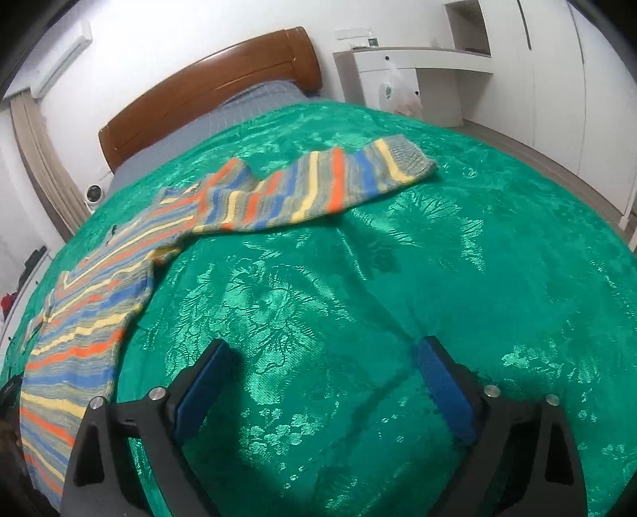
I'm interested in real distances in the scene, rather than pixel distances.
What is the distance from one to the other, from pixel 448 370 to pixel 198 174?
481 millimetres

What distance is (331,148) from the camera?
26.2 cm

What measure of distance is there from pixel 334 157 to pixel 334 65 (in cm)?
184.4

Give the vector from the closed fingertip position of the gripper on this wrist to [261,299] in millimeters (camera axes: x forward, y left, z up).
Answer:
(4, 34, 22)

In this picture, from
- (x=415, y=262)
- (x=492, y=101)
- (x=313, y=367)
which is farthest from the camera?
(x=492, y=101)

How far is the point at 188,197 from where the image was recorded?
28.9 cm

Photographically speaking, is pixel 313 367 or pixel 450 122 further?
pixel 450 122

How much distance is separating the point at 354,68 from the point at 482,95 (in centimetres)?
117.6

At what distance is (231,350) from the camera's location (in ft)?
0.372

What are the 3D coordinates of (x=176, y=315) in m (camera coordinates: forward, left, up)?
(0.140, 0.096, -0.028)

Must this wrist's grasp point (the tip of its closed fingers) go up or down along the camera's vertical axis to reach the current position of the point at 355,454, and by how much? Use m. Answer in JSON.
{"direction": "down", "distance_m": 0.028}

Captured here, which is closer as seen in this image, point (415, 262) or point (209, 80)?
point (415, 262)

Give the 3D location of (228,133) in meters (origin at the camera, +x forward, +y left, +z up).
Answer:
(0.696, 0.316, 0.473)

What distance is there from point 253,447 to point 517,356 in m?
0.111

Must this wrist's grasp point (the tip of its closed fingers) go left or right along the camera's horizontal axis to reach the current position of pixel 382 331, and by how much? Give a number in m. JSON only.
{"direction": "right", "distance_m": 0.025}

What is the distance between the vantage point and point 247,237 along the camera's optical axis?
0.599 ft

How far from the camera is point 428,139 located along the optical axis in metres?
0.212

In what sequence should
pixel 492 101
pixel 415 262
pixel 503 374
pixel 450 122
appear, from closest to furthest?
1. pixel 503 374
2. pixel 415 262
3. pixel 492 101
4. pixel 450 122

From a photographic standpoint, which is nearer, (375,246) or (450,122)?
(375,246)

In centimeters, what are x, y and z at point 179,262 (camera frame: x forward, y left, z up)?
(18.5, 12.2, 0.9)

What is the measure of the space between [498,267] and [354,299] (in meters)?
0.074

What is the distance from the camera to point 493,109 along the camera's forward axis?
50.61 inches

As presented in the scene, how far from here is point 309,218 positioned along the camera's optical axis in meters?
0.175

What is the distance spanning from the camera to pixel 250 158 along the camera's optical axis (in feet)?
1.143

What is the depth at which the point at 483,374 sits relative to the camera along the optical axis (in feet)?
0.239

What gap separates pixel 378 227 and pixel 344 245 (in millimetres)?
24

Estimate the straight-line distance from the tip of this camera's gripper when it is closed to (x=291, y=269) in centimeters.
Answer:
4.6
